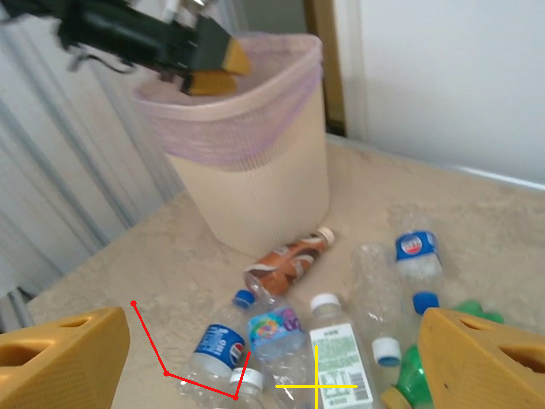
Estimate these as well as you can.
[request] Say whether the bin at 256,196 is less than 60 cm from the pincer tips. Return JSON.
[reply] {"value": true}
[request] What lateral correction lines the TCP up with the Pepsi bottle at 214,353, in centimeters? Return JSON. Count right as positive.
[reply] {"right_cm": -7.3}
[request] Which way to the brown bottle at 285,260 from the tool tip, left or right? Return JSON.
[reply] {"value": "right"}
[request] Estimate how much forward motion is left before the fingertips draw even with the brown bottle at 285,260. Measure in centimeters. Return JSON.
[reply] {"value_cm": 34.2}
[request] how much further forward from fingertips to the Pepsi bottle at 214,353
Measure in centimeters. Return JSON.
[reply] {"value_cm": 21.7}
